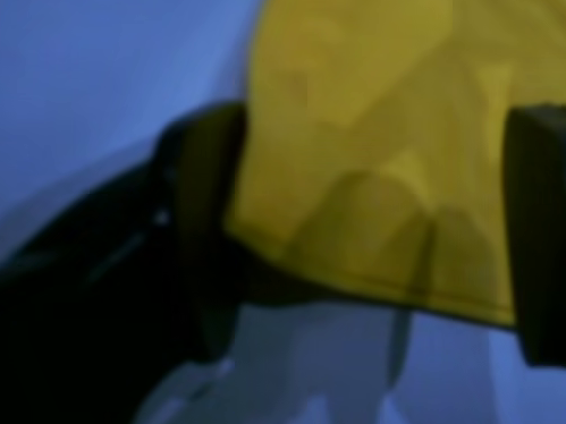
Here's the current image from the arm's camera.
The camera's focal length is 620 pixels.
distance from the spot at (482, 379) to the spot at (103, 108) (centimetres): 9
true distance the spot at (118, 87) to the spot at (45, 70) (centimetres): 1
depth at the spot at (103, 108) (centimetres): 11
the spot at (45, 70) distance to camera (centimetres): 11
